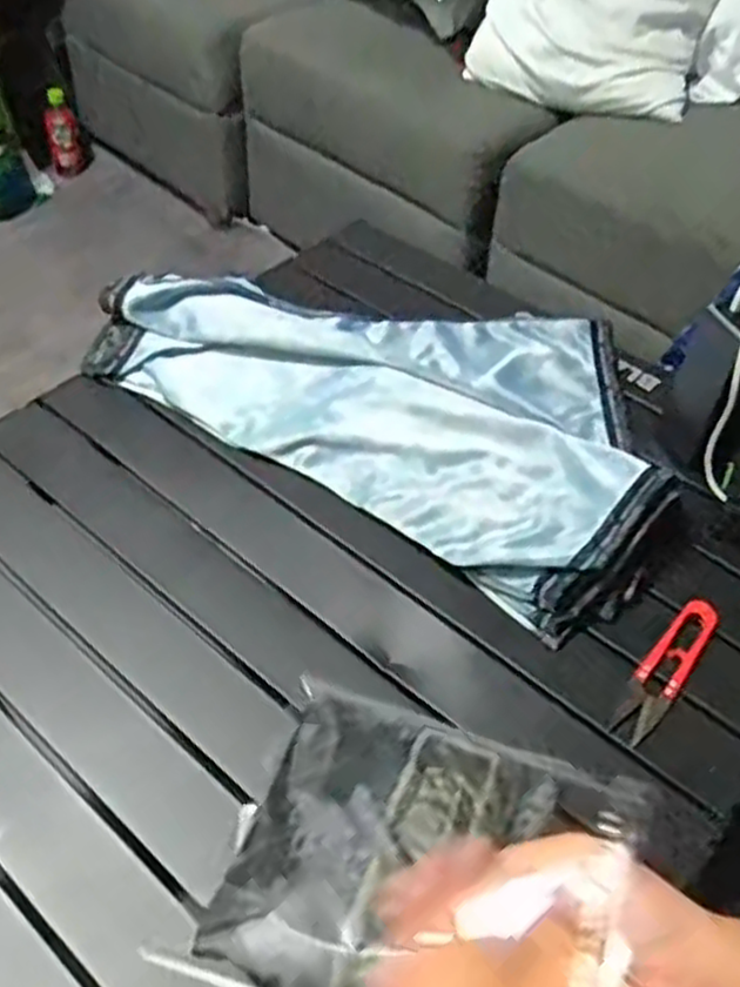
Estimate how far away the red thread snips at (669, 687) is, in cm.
55.0
